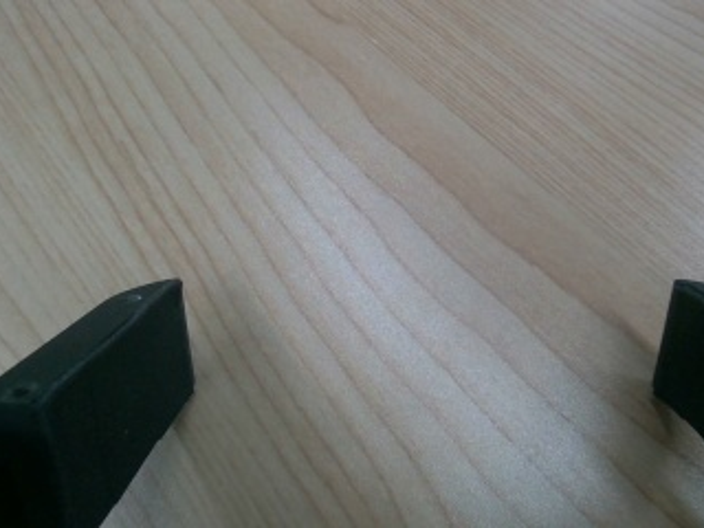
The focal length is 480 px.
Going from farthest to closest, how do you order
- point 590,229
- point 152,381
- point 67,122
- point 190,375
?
point 67,122, point 590,229, point 190,375, point 152,381

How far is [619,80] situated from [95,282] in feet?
0.585

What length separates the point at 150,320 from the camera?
0.081 m

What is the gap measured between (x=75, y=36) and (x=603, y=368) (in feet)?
0.687

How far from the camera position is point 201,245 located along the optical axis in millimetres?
142

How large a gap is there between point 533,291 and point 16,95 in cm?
18.3

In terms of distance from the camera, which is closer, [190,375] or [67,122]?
[190,375]

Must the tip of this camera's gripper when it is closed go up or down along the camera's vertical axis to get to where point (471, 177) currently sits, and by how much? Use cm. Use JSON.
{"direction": "up", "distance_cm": 3.3}

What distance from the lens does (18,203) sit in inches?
6.01

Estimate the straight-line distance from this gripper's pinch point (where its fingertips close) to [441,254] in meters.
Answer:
0.027

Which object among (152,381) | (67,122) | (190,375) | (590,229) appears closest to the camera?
(152,381)

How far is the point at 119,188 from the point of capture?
15.2cm

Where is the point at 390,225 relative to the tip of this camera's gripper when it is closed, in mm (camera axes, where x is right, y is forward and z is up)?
(-5, 28, 18)

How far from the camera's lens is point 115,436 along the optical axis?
0.072 m

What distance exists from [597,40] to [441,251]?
0.103 m

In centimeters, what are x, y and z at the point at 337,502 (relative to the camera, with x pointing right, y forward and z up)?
(-0.3, 11.2, -5.6)

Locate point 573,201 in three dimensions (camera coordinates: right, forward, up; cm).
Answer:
(6.6, 13.9, 1.9)

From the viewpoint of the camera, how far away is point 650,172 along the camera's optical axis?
14.1cm

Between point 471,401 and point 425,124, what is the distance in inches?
3.46

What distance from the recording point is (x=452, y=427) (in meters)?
0.116

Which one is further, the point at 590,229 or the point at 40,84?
the point at 40,84

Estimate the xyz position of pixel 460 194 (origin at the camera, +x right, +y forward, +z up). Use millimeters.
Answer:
(33, 143, 21)

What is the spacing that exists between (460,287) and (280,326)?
5.0cm

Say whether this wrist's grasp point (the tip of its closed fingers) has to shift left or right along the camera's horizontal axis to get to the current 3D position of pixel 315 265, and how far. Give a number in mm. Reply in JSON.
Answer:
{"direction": "left", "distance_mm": 26}

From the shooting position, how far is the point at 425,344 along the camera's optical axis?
0.125 meters

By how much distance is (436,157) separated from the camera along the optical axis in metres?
0.149

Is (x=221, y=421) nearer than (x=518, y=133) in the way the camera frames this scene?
Yes
